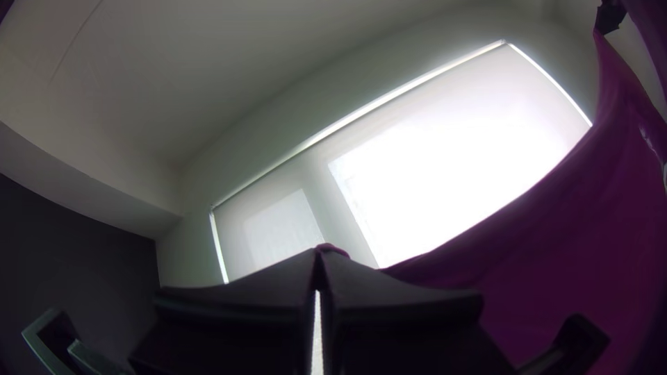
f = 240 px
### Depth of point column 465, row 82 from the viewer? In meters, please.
about 0.864 meters

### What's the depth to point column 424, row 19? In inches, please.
about 40.0 inches

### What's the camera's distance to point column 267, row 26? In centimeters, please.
about 86.1 centimeters

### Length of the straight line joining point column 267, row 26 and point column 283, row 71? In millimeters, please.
about 278 millimeters

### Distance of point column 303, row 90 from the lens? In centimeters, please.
about 115.2 centimeters

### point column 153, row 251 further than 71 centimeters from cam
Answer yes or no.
yes

